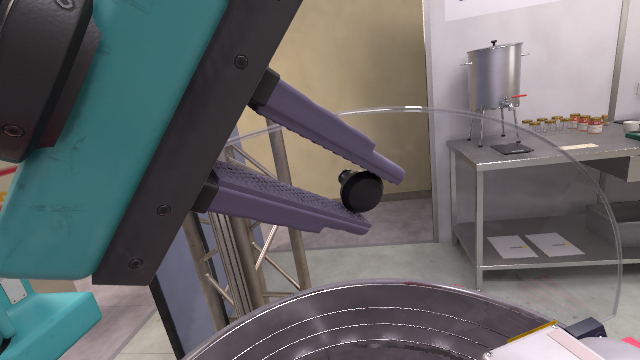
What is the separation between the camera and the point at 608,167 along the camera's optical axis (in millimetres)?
1775

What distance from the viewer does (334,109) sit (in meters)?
3.43

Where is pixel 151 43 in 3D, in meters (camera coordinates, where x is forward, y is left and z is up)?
(0.083, 0.046, 0.037)

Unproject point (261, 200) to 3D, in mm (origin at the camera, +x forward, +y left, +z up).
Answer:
(145, 28, -10)

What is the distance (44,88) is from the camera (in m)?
0.07

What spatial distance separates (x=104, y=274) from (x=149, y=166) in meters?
0.04

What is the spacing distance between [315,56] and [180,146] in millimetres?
3437

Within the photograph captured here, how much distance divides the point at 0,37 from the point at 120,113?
28 millimetres

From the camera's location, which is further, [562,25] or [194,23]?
[562,25]

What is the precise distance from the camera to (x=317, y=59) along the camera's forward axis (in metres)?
3.28

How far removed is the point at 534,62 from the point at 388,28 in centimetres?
145.0

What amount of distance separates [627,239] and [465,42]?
1627 millimetres

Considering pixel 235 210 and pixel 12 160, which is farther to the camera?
pixel 235 210

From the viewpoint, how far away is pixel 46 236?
0.09 metres

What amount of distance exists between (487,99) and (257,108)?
2169 millimetres

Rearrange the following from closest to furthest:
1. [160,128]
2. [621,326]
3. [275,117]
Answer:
[160,128] → [275,117] → [621,326]

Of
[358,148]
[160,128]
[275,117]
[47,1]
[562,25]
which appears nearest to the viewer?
[47,1]

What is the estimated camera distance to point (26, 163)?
0.08 m

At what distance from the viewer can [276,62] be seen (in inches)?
131.87

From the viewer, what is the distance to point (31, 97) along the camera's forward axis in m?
0.07

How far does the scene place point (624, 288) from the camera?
1862 mm

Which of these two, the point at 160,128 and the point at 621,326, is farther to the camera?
the point at 621,326

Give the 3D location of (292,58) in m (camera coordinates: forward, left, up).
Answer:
(3.314, 0.299, 1.323)
